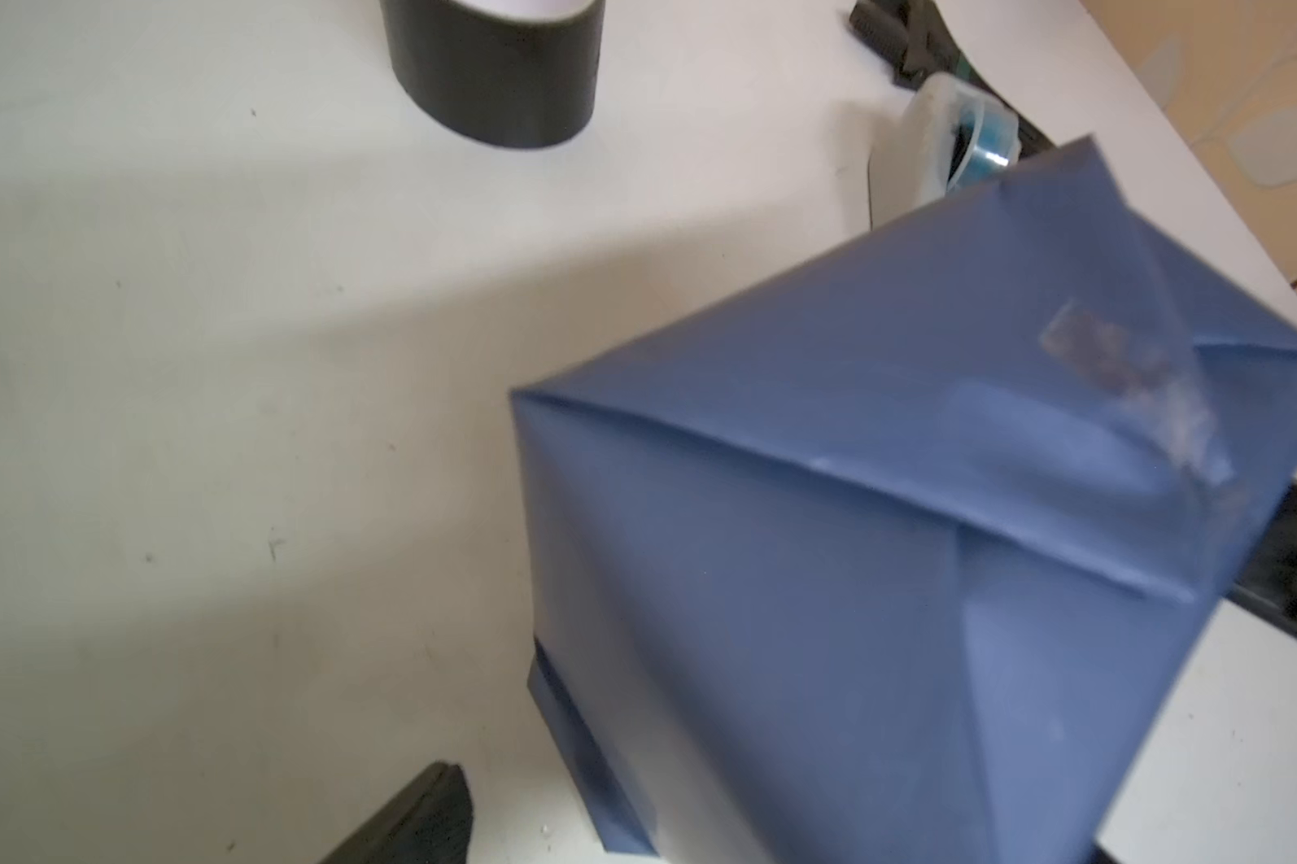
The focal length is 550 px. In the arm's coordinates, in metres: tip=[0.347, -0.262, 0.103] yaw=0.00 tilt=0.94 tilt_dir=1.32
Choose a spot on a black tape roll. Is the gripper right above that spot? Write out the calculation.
Black tape roll: at (500, 76)
Going straight down, the gripper lands at: (627, 780)
Error right in the picture ≈ -0.072 m
Error up in the picture ≈ 0.228 m
Picture right, in the arm's axes = (cos(yaw), sin(yaw)) = (cos(0.00), sin(0.00)) = (1.000, 0.000)
Picture up, in the arm's axes = (-sin(yaw), cos(yaw)) = (0.000, 1.000)
Move = error right × picture right + error up × picture up = -0.072 × (1.000, 0.000) + 0.228 × (0.000, 1.000) = (-0.072, 0.228) m
Goal = tip + move = (0.347, -0.262) + (-0.072, 0.228) = (0.275, -0.034) m
Distance to move = √((-0.072)² + 0.228²) = 0.239 m
Lined up (within 0.02 m)? 0.239 ≥ 0.02, so no
